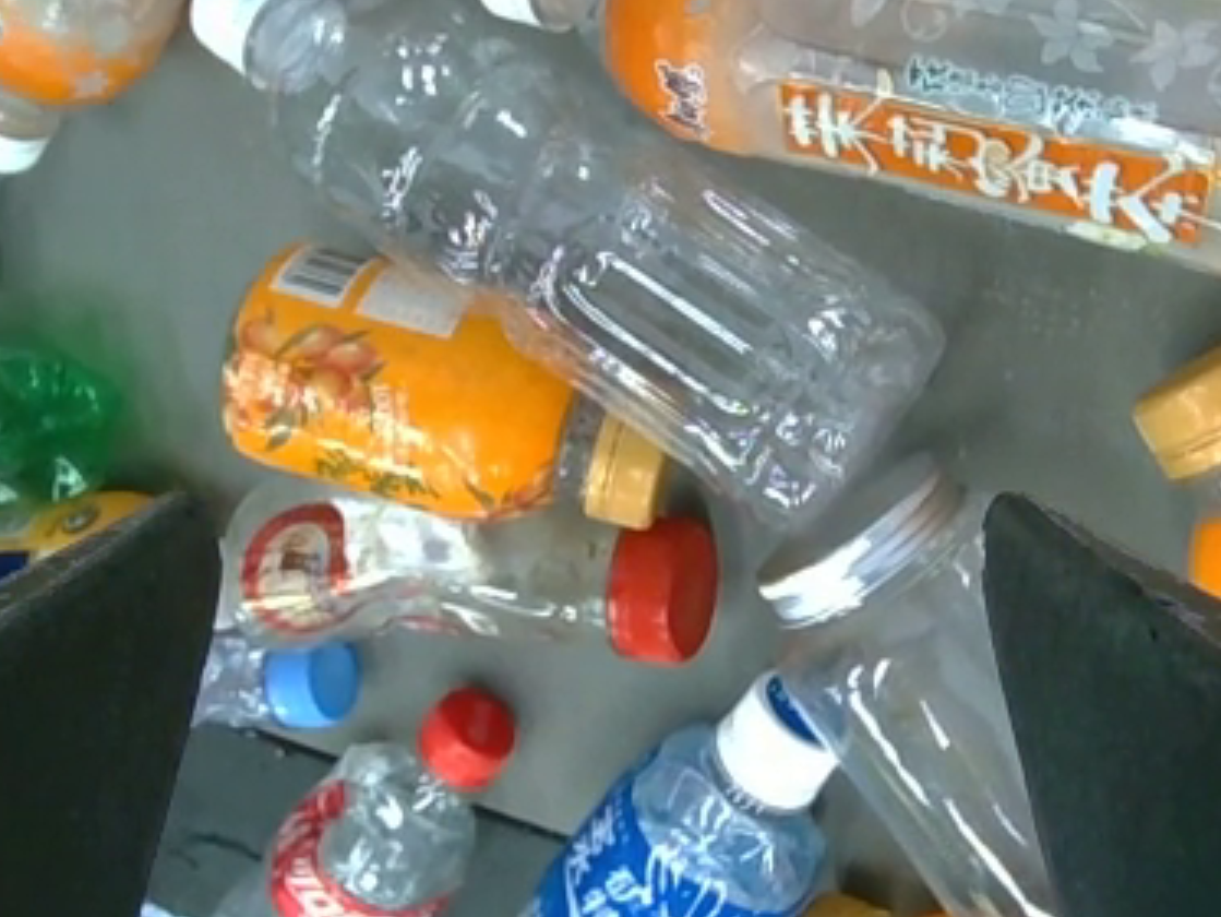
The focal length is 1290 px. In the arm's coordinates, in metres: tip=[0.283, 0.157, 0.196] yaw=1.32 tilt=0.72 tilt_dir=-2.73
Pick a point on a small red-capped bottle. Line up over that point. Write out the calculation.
Small red-capped bottle: pixel (355, 862)
Going straight down, the gripper lands at: (978, 215)
Gap right in the picture ~ -0.172 m
Gap up in the picture ~ -0.230 m
Picture right, in the arm's axes = (cos(yaw), sin(yaw)) = (cos(1.32), sin(1.32)) = (0.248, 0.969)
Picture up, in the arm's axes = (-sin(yaw), cos(yaw)) = (-0.969, 0.248)
Move = gap right * picture right + gap up * picture up = -0.172 * (0.248, 0.969) + (-0.230) * (-0.969, 0.248) = (0.180, -0.224) m
Goal = tip + move = (0.283, 0.157) + (0.180, -0.224) = (0.463, -0.067) m
Length of the move = sqrt(0.180**2 + (-0.224)**2) = 0.287 m
Lined up to begin with (within 0.02 m)? 0.287 >= 0.02, so no
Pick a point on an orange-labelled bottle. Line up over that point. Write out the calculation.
Orange-labelled bottle: pixel (1058, 106)
Going straight down, the gripper lands at: (978, 215)
Gap right in the picture ~ 0.026 m
Gap up in the picture ~ 0.036 m
Picture right, in the arm's axes = (cos(yaw), sin(yaw)) = (cos(1.32), sin(1.32)) = (0.248, 0.969)
Picture up, in the arm's axes = (-sin(yaw), cos(yaw)) = (-0.969, 0.248)
Move = gap right * picture right + gap up * picture up = 0.026 * (0.248, 0.969) + 0.036 * (-0.969, 0.248) = (-0.028, 0.034) m
Goal = tip + move = (0.283, 0.157) + (-0.028, 0.034) = (0.255, 0.191) m
Length of the move = sqrt((-0.028)**2 + 0.034**2) = 0.044 m
Lined up to begin with (within 0.02 m)? 0.044 >= 0.02, so no
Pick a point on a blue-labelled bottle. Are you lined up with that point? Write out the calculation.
Blue-labelled bottle: pixel (633, 905)
Going straight down, the gripper lands at: (978, 215)
Gap right in the picture ~ -0.063 m
Gap up in the picture ~ -0.191 m
Picture right, in the arm's axes = (cos(yaw), sin(yaw)) = (cos(1.32), sin(1.32)) = (0.248, 0.969)
Picture up, in the arm's axes = (-sin(yaw), cos(yaw)) = (-0.969, 0.248)
Move = gap right * picture right + gap up * picture up = -0.063 * (0.248, 0.969) + (-0.191) * (-0.969, 0.248) = (0.169, -0.108) m
Goal = tip + move = (0.283, 0.157) + (0.169, -0.108) = (0.452, 0.049) m
Length of the move = sqrt(0.169**2 + (-0.108)**2) = 0.201 m
Lined up (within 0.02 m)? 0.201 >= 0.02, so no
